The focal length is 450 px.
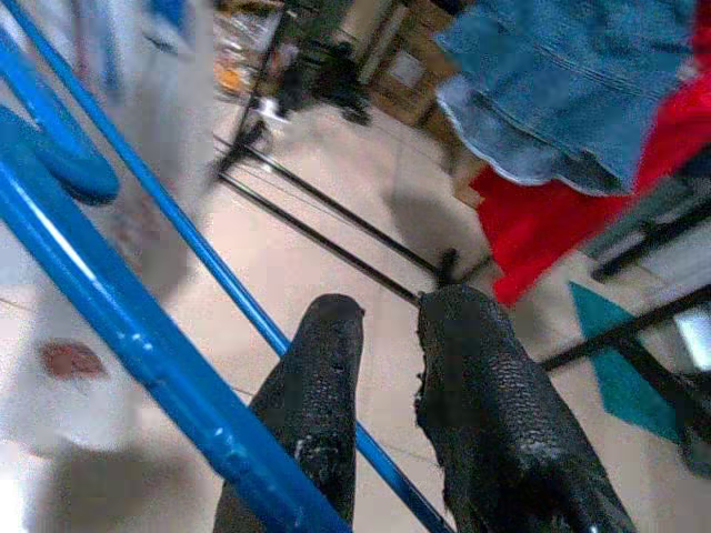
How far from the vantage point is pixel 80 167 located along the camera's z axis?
7.9cm

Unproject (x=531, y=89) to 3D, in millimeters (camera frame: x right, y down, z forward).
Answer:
(291, -287, 740)

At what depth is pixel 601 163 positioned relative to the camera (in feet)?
2.071

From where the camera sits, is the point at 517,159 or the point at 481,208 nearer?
the point at 517,159

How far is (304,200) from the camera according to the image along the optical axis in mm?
1118

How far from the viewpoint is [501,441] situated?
0.189ft

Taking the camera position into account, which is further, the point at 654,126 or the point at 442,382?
the point at 654,126

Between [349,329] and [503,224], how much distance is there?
34.39 inches

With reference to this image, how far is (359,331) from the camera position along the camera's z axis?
0.294 feet

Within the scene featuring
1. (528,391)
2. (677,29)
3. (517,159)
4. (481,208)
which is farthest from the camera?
(481,208)

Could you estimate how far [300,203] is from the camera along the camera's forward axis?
1.102 meters

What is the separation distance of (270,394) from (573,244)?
0.799 meters

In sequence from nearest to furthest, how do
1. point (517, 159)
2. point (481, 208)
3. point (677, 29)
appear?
point (677, 29) < point (517, 159) < point (481, 208)

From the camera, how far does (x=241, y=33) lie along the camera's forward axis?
3.702ft

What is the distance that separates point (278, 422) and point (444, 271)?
1.145 metres

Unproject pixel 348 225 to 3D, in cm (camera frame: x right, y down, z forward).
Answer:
(-1.9, -9.3, 113.7)

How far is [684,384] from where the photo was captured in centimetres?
57.8

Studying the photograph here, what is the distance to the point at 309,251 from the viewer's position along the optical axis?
1026 millimetres

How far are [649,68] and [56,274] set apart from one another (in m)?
0.795

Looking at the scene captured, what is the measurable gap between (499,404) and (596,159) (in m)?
0.686

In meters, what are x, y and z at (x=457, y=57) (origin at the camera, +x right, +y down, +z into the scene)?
(0.187, -0.379, 0.823)

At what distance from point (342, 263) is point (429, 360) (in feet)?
3.186

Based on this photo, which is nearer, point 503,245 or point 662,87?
point 662,87
